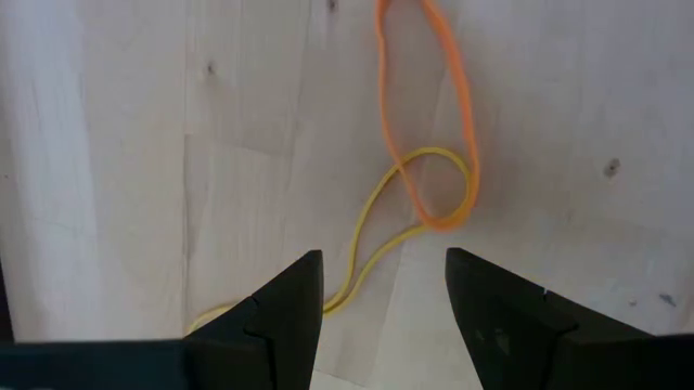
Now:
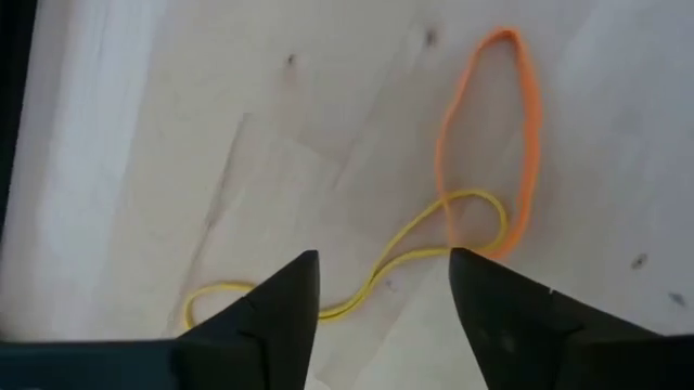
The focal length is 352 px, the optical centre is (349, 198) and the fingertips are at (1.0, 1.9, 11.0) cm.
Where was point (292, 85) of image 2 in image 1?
[218, 92]
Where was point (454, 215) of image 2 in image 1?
[413, 179]
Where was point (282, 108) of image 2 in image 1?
[217, 119]
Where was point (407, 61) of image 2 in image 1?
[318, 35]
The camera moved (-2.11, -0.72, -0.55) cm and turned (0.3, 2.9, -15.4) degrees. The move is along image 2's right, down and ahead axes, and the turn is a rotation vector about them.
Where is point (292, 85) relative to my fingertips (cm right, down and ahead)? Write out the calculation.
Same point in image 1: (218, 92)
Lens distortion: small
With the camera's turn undone = (218, 92) rotated by (-0.3, -2.9, 15.4) degrees = (231, 58)
Shift in x = 231 - 292 = -61 px
Pixels from centre = 231 - 349 = -118 px
Depth = (focal length · move right - pixels from centre · move ahead) / shift = (352 · (-2.11) - (-118) · (-0.55)) / (-61) = (-742.72 - 64.9) / (-61) = -807.62 / (-61) = 13.2 cm
Right of the camera = (x - centre x) · depth / focal length = (292 - 349) · 13.2 / 352 = -2.1 cm
Down from the camera = (y - centre y) · depth / focal length = (85 - 198) · 13.2 / 352 = -4.2 cm
From the fingertips = (right, down, depth) - fingertips = (-2.1, -4.2, 13.2) - (1.0, 1.9, 11.0) = (-3.1, -6.1, 2.2) cm
Would closing now pinch that exact spot? no
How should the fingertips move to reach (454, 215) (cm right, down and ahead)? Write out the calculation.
Same point in image 1: (413, 179)
Lens distortion: small
With the camera's turn undone = (413, 179) rotated by (-0.3, -2.9, 15.4) degrees = (397, 196)
Shift in x = 397 - 454 = -57 px
Pixels from centre = 397 - 349 = 48 px
Depth = (focal length · move right - pixels from centre · move ahead) / shift = (352 · (-2.11) - 48 · (-0.55)) / (-57) = (-742.72 - (-26.4)) / (-57) = -716.32 / (-57) = 12.6 cm
Right of the camera = (x - centre x) · depth / focal length = (454 - 349) · 12.6 / 352 = 3.8 cm
Down from the camera = (y - centre y) · depth / focal length = (215 - 198) · 12.6 / 352 = 0.6 cm
From the fingertips = (right, down, depth) - fingertips = (3.8, 0.6, 12.6) - (1.0, 1.9, 11.0) = (2.8, -1.3, 1.6) cm
Would closing now pinch that exact spot? no
